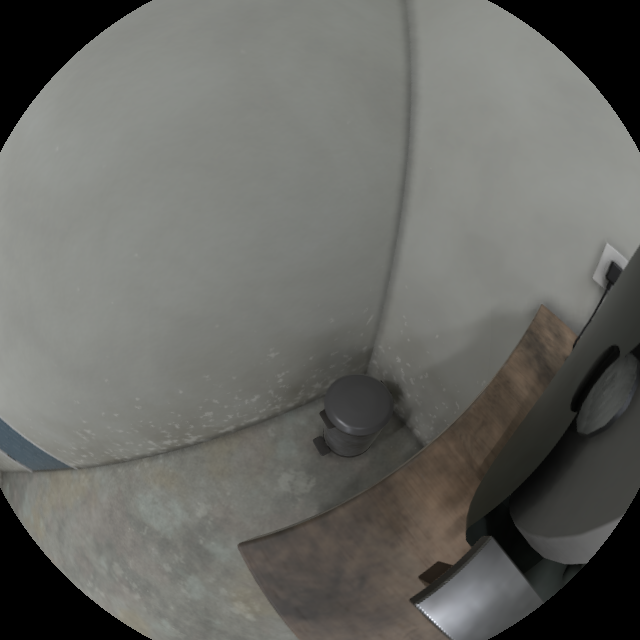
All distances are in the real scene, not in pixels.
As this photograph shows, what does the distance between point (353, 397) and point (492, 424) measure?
58.2cm

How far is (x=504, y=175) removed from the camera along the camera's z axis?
0.924ft

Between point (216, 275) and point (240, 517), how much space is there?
0.98 metres

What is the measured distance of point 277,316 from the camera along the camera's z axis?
645mm

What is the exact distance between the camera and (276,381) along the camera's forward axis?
2.755 ft

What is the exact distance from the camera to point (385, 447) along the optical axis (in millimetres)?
892

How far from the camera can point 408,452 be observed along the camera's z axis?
2.823ft

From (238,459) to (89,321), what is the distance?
0.85 meters

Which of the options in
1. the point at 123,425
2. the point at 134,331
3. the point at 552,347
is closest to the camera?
the point at 552,347

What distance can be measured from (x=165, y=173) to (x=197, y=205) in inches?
4.07

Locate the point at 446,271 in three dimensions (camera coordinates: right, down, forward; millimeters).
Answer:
(368, -141, 550)

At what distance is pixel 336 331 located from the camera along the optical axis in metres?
0.83

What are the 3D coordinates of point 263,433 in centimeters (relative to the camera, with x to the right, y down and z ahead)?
(-27.9, 56.1, 95.2)

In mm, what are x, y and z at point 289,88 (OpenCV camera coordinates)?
(-64, -487, 267)

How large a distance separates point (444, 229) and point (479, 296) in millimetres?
208

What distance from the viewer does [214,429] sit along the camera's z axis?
850 mm

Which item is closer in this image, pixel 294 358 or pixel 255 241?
pixel 255 241

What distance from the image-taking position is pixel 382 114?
1.238 feet

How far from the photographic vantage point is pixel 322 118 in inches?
13.53

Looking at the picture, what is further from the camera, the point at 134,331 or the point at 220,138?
the point at 134,331

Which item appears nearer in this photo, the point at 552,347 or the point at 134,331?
the point at 552,347

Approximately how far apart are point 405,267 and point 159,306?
75.4 centimetres

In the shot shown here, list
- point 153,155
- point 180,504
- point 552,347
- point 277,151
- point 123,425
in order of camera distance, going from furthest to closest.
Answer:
point 180,504, point 123,425, point 277,151, point 153,155, point 552,347
